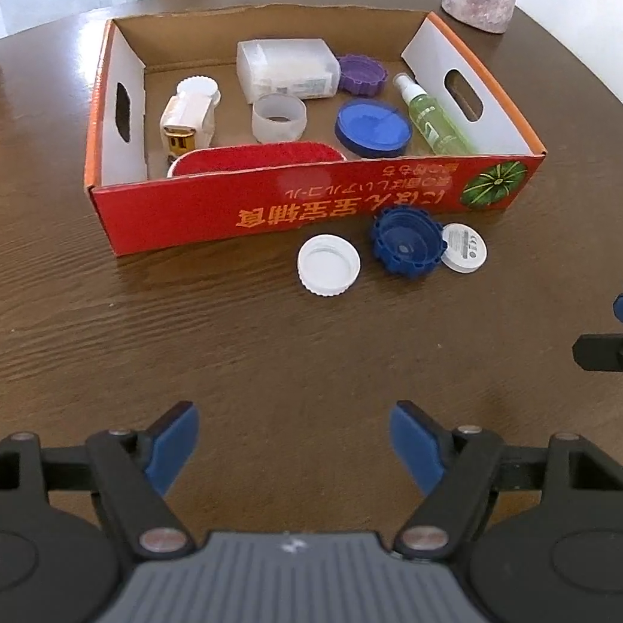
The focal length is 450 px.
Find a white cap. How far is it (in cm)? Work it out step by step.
Position in the image: (327, 261)
Edge pixels: (297, 265), (360, 265)
Apparent span = 360 - 297 = 63 px
Actual span ~ 4.1 cm
Distance from the camera = focal length * actual span / apparent span = 450 * 4.1 / 63 = 29.3 cm
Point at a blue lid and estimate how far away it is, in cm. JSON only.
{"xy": [370, 129], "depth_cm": 36.0}
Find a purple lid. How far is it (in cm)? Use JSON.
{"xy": [364, 75], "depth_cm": 38.7}
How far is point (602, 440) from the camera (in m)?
0.268
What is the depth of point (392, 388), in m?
0.272
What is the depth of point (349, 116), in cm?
36.4
